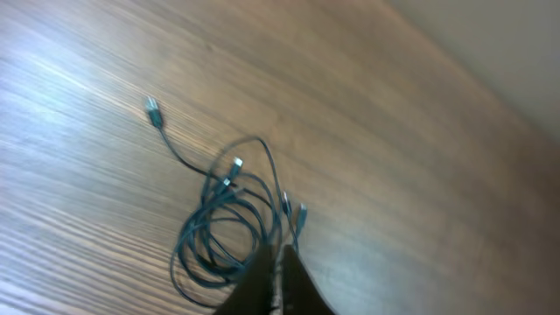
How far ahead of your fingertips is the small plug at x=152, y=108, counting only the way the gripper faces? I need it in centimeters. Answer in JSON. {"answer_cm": 26}
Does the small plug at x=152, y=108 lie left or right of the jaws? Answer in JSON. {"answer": "left"}
